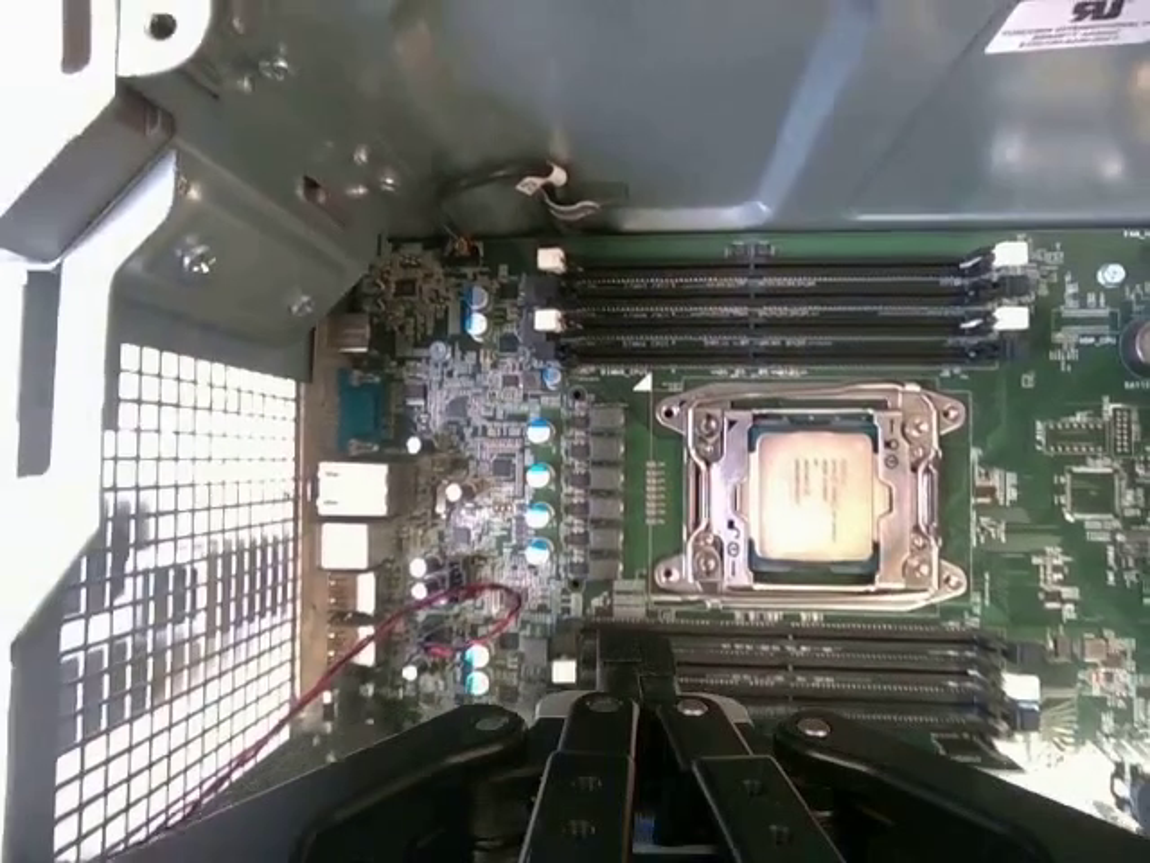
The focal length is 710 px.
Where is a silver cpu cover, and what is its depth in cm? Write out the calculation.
Pixel: (813, 480)
Opposite edges: (685, 497), (937, 497)
Apparent size = 937 − 685 = 252 px
Actual size ≈ 8.2 cm
Distance from the camera = focal length × actual size ÷ apparent size = 710 × 8.2 ÷ 252 = 23.1 cm
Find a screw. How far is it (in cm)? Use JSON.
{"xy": [813, 727], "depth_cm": 10.9}
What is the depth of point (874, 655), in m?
0.23
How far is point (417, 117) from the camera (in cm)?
17.2
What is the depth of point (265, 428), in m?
0.20
